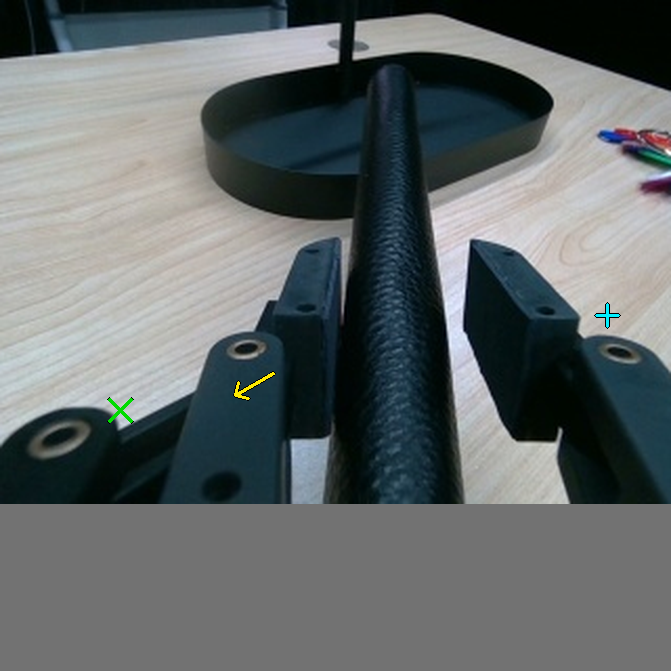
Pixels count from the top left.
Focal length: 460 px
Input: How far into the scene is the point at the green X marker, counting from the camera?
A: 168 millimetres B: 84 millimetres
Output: A
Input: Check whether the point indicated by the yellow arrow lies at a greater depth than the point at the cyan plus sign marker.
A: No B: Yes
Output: A
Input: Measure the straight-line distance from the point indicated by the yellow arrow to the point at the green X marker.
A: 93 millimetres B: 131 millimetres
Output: B
